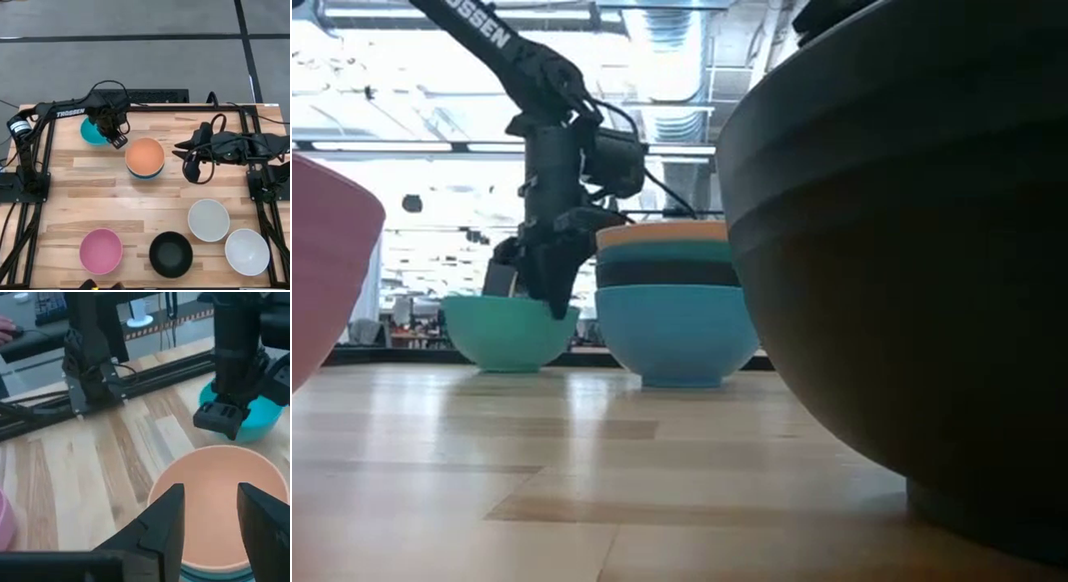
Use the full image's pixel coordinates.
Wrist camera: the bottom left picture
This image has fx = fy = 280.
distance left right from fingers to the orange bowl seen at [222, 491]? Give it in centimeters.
Approximately 4.2 cm to the right.
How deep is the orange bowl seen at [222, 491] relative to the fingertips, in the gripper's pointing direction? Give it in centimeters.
The orange bowl seen at [222, 491] is 24.0 cm ahead.
